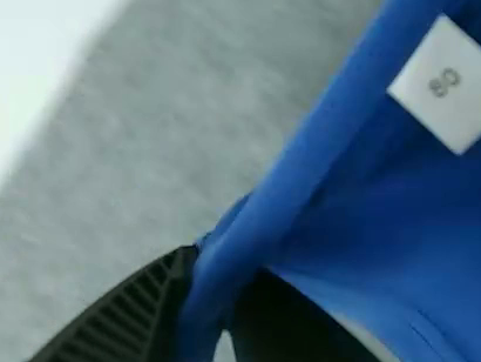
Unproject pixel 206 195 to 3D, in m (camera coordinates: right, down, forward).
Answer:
(-0.017, 0.007, 0.264)

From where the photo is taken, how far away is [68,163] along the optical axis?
1.103ft

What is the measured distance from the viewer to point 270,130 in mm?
246

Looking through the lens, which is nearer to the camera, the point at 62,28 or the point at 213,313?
the point at 213,313

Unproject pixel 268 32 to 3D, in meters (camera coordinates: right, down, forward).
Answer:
(0.014, -0.071, 0.253)

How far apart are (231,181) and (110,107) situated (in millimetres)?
106

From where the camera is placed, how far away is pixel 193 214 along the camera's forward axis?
269 millimetres

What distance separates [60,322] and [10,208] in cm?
9.5

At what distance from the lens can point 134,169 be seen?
0.299 metres

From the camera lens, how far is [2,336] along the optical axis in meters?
0.360

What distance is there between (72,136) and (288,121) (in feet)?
0.529

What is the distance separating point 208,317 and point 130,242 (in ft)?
0.595

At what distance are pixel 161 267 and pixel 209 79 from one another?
0.164 meters

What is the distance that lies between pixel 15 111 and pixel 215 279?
261mm

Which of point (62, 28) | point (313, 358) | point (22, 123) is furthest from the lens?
point (22, 123)

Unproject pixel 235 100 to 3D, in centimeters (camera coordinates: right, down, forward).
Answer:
(-0.3, -4.0, 26.0)

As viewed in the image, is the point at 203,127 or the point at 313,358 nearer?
the point at 313,358

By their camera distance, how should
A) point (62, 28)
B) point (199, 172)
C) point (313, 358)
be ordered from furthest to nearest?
point (62, 28)
point (199, 172)
point (313, 358)

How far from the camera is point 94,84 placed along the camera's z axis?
0.327 metres

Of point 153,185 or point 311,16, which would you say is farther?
point 153,185

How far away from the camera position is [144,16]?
12.09 inches

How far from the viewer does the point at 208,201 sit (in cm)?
26.3

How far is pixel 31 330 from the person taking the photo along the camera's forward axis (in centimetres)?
34.1
